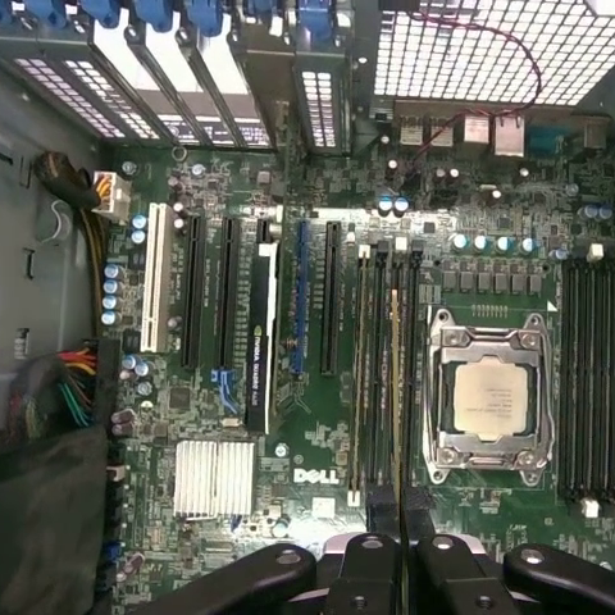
Input: gripper aperture needed for the finned silver heatsink seen at (215,475)? Tell me briefly.
Output: Around 4.3 centimetres across.
Input: What's the range from the camera to the finned silver heatsink seen at (215,475)? Tell me briefly.
Output: 28.8 centimetres from the camera.
